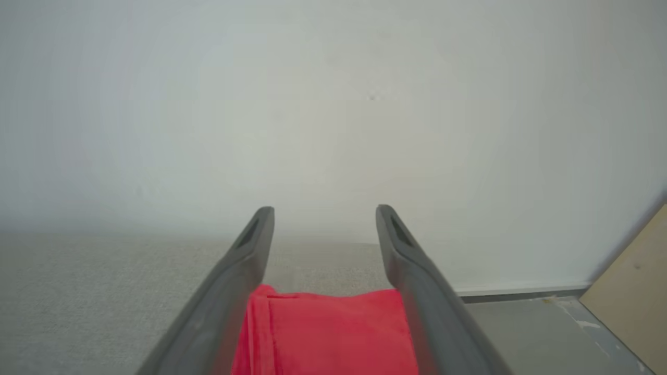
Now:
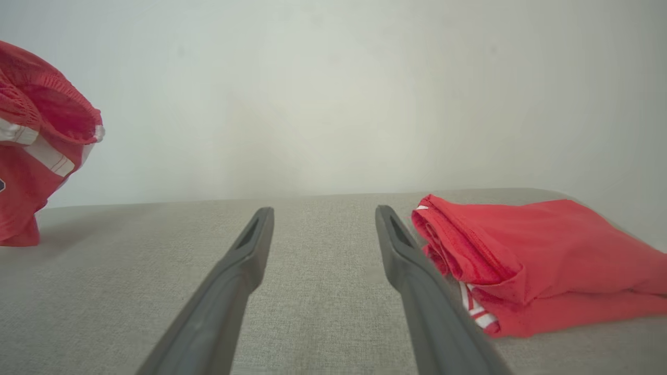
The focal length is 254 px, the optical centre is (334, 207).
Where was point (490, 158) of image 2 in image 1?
[369, 206]
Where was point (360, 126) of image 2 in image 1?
[228, 159]
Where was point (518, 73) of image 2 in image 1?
[399, 129]
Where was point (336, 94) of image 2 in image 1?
[196, 119]
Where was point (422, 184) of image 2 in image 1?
[301, 226]
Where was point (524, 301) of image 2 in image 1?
out of view
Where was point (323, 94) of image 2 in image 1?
[178, 115]
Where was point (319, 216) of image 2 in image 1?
[126, 298]
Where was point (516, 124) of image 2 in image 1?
[394, 178]
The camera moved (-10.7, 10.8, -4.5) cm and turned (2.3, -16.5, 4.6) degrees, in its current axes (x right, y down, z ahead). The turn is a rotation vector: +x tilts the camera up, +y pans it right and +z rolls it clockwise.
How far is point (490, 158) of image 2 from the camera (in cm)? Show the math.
In image 1: (369, 206)
Lens distortion: small
Without the rotation = (369, 206) rotated by (-2.3, 16.5, -4.6) degrees = (449, 210)
Disparity in y = 210 - 158 = 52 px
Pixels from centre = 210 - 207 = 3 px
Depth = (focal length · move down - pixels from centre · move ahead) / disparity = (254 · 10.8 - 3 · (-4.5)) / 52 = (2743.2 - (-13.5)) / 52 = 2756.7 / 52 = 53.0 cm
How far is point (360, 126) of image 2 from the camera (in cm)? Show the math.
In image 1: (228, 159)
Lens distortion: small
Without the rotation = (228, 159) rotated by (-2.3, 16.5, -4.6) degrees = (304, 178)
Disparity in x = 304 - 360 = -56 px
Pixels from centre = 304 - 334 = -30 px
Depth = (focal length · move right - pixels from centre · move ahead) / disparity = (254 · (-10.7) - (-30) · (-4.5)) / (-56) = (-2717.8 - 135) / (-56) = -2852.8 / (-56) = 50.9 cm
